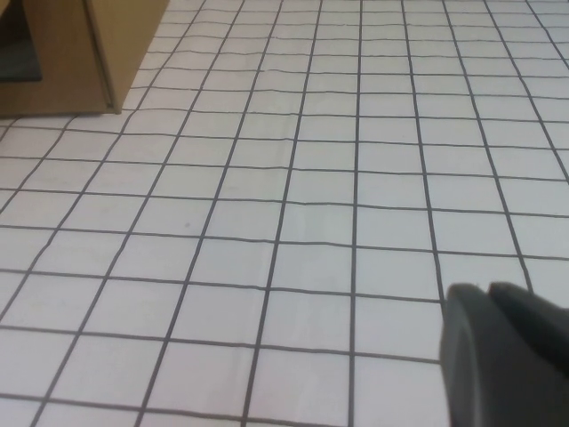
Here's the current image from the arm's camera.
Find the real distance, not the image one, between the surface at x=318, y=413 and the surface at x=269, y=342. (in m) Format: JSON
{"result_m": 0.045}
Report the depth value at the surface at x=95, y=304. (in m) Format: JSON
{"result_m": 0.299}
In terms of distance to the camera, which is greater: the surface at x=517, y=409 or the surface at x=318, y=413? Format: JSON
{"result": "surface at x=318, y=413"}
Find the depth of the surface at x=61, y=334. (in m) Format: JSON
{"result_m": 0.284}
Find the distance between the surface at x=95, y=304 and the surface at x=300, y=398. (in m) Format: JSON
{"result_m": 0.126}
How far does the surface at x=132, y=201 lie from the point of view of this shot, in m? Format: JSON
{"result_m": 0.367}
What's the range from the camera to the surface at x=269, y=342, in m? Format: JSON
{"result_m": 0.275}
